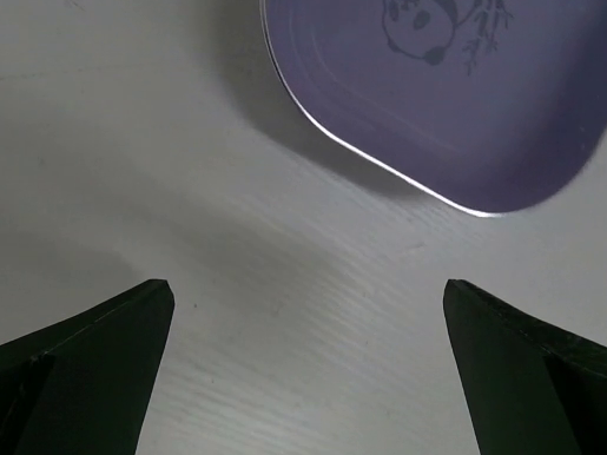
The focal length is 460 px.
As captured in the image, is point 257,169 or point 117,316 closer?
point 117,316

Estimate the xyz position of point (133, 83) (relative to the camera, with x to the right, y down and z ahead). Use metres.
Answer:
(-0.060, -0.051, 0.167)

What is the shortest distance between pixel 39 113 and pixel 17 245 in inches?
1.86

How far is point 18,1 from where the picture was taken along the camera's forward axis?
0.16 meters

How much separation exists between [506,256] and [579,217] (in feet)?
0.14

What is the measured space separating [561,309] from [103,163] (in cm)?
22.1

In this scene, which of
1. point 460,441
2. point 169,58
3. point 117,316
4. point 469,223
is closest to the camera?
point 117,316

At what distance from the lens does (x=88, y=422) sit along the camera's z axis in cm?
10.0

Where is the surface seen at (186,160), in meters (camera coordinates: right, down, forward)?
(-0.044, -0.025, 0.175)

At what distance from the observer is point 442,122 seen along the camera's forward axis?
0.19m

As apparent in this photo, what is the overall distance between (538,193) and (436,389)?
0.342 ft

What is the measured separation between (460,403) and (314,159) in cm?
14.1

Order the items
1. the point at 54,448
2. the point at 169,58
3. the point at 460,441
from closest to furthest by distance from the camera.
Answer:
the point at 54,448
the point at 169,58
the point at 460,441

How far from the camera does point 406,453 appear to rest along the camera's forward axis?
220 mm

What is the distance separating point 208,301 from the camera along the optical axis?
18.6 cm

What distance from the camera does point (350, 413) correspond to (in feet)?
0.69

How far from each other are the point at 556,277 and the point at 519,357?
0.15 m

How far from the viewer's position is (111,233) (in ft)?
0.57

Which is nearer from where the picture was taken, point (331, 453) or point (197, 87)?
point (197, 87)

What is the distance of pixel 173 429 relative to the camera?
192mm

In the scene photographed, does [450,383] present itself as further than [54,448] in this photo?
Yes

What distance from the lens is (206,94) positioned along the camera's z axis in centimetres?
17.3

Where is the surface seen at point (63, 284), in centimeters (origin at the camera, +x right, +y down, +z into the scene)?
(-8.9, 2.1, 17.3)
